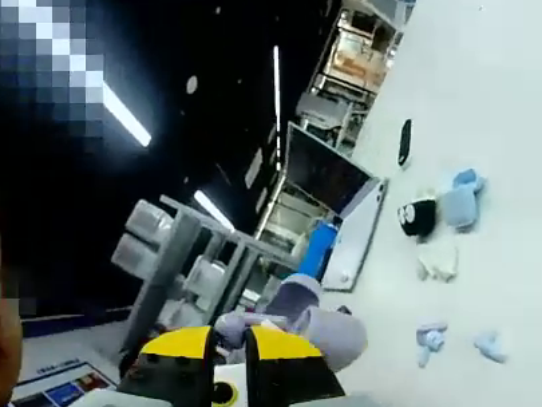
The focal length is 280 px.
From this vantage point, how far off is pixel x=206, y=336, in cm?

9.6 cm

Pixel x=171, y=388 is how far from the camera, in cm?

6.3 cm

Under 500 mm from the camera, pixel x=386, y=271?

yes

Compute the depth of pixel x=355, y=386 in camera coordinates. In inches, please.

10.8 in

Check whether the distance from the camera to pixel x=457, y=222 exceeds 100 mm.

yes

